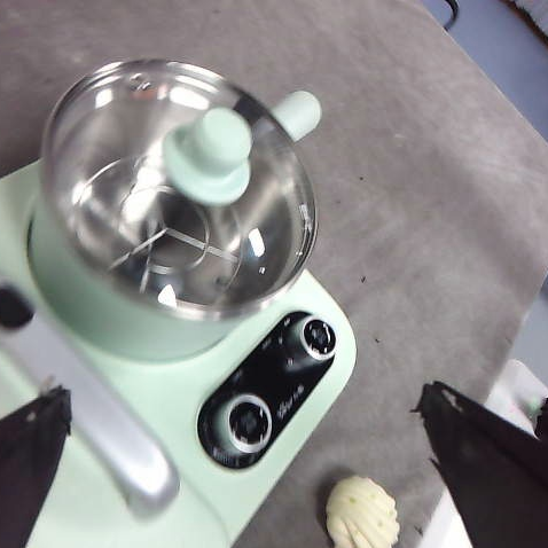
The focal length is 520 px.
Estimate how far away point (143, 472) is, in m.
0.235
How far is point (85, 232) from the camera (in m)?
0.253
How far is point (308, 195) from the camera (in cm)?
32.2
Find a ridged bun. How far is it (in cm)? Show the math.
Position in the image: (363, 513)
Opposite edges: (326, 513), (397, 513)
Size in the image = 397 - 326 = 71 px
Actual size ≈ 5.3 cm
Distance from the camera = focal length * actual size / size in the image = 520 * 5.3 / 71 = 38.8 cm
